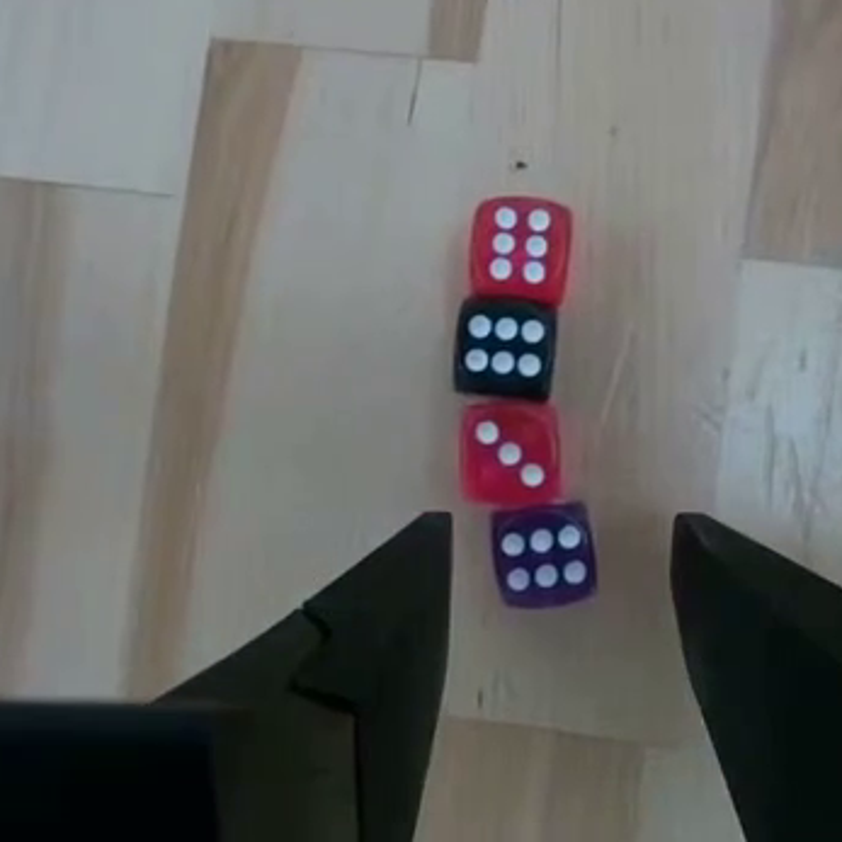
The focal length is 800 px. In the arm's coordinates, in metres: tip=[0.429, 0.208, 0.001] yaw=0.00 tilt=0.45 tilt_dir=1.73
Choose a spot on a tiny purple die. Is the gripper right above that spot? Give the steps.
Tiny purple die: pixel (544, 547)
Going straight down, the gripper lands at: (572, 545)
Offset right in the image ≈ -0.003 m
Offset up in the image ≈ 0.000 m
Image right, in the arm's axes = (cos(yaw), sin(yaw)) = (cos(0.00), sin(0.00)) = (1.000, 0.000)
Image up, in the arm's axes = (-sin(yaw), cos(yaw)) = (0.000, 1.000)
Move = offset right × image right + offset up × image up = -0.003 × (1.000, 0.000) + 0.000 × (0.000, 1.000) = (-0.003, 0.000) m
Goal = tip + move = (0.429, 0.208) + (-0.003, 0.000) = (0.426, 0.208) m
Length of the move = √((-0.003)² + 0.000²) = 0.003 m
Lined up (within 0.02 m)? 0.003 < 0.02, so yes
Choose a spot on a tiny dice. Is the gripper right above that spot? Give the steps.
Tiny dice: pixel (522, 224)
Going straight down, the gripper lands at: (572, 545)
Offset right in the image ≈ -0.006 m
Offset up in the image ≈ 0.044 m
Image right, in the arm's axes = (cos(yaw), sin(yaw)) = (cos(0.00), sin(0.00)) = (1.000, 0.000)
Image up, in the arm's axes = (-sin(yaw), cos(yaw)) = (0.000, 1.000)
Move = offset right × image right + offset up × image up = -0.006 × (1.000, 0.000) + 0.044 × (0.000, 1.000) = (-0.006, 0.044) m
Goal = tip + move = (0.429, 0.208) + (-0.006, 0.044) = (0.423, 0.252) m
Length of the move = √((-0.006)² + 0.044²) = 0.044 m
Lined up (within 0.02 m)? 0.044 ≥ 0.02, so no
